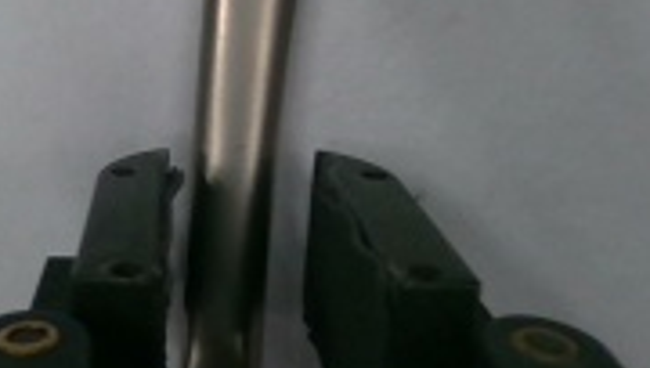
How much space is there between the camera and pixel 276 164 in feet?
0.317

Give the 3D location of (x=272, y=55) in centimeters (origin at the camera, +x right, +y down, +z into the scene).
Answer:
(-0.7, -1.6, 10.1)

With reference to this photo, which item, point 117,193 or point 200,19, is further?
point 200,19

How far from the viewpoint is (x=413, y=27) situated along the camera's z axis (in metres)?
0.111

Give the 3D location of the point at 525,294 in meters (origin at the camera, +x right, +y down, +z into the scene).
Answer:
(0.027, 0.015, 0.116)

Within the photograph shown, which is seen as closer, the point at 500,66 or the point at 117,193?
the point at 117,193

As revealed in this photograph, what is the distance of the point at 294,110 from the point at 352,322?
0.114 feet

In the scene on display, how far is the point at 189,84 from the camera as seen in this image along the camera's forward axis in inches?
4.02

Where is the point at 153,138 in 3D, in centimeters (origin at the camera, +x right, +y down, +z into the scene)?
(-2.3, -0.6, 10.5)

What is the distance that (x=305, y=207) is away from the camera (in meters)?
0.097

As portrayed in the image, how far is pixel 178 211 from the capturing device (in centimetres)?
9.4

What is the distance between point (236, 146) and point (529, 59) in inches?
1.75

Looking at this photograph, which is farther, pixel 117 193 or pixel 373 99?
pixel 373 99

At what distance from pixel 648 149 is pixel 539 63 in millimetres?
19

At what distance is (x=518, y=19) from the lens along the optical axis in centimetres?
11.3

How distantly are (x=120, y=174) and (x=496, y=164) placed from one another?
0.174 feet

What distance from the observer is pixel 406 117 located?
0.112 metres

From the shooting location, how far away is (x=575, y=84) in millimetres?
115

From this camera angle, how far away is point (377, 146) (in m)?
0.112
